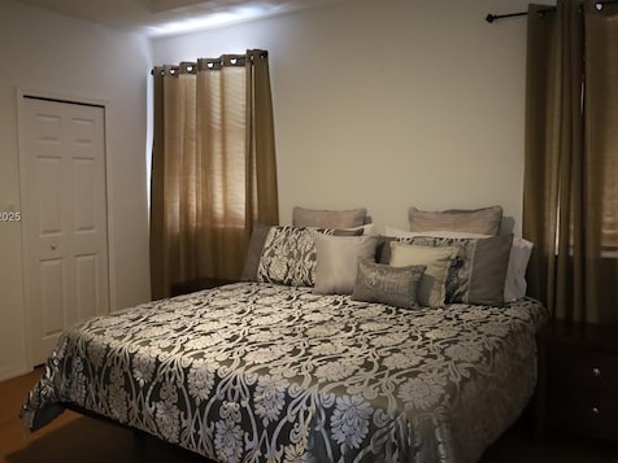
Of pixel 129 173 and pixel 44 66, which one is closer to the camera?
pixel 44 66

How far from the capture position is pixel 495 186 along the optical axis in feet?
10.8

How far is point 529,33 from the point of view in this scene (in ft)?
10.0

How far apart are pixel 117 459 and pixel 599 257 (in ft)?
8.45

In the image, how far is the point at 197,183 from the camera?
4.37 metres

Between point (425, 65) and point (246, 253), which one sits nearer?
point (425, 65)

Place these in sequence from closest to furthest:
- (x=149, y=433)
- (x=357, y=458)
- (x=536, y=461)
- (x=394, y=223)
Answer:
1. (x=357, y=458)
2. (x=149, y=433)
3. (x=536, y=461)
4. (x=394, y=223)

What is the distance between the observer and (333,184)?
3886 millimetres

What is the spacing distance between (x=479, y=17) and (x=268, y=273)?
1.98 metres

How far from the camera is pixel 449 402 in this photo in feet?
5.79

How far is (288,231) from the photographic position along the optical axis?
11.9ft

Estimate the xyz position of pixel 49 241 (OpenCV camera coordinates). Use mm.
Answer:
(-1851, 75, 3852)

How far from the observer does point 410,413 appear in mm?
1655

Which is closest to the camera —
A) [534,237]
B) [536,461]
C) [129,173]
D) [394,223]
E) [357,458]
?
[357,458]

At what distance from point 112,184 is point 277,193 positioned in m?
1.35

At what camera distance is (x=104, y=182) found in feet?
14.0

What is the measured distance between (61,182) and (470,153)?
2.80 meters

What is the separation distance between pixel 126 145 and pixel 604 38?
336 cm

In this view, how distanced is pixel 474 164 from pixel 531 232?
0.53 meters

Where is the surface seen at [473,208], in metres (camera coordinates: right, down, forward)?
(0.97, -0.14, 3.36)

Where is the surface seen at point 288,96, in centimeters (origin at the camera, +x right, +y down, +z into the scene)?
(-15, -99, 405)

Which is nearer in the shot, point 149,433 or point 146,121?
point 149,433

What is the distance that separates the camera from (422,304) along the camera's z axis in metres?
2.83
